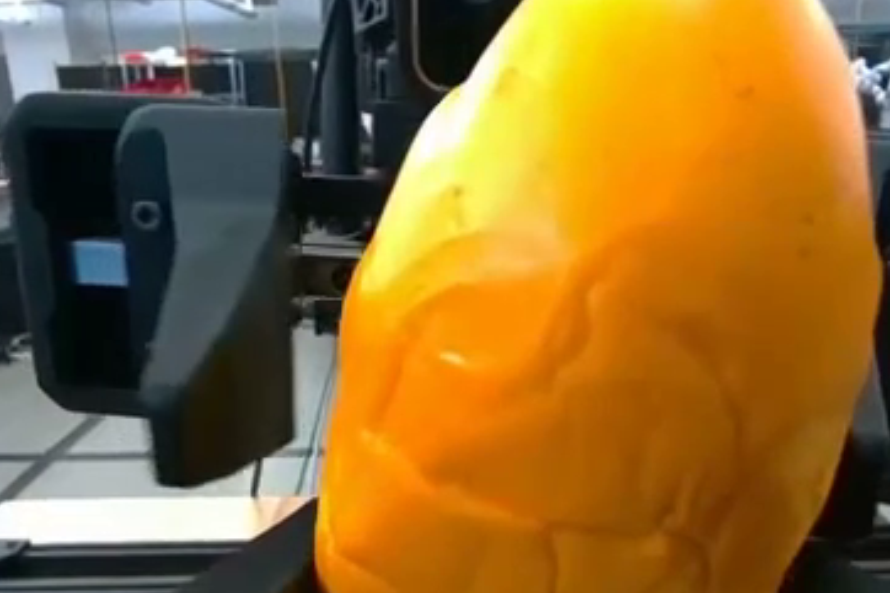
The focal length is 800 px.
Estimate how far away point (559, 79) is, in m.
0.06
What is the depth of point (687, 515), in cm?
6.8
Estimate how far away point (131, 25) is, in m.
4.34
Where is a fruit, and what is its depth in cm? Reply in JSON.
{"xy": [613, 298], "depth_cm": 6.2}
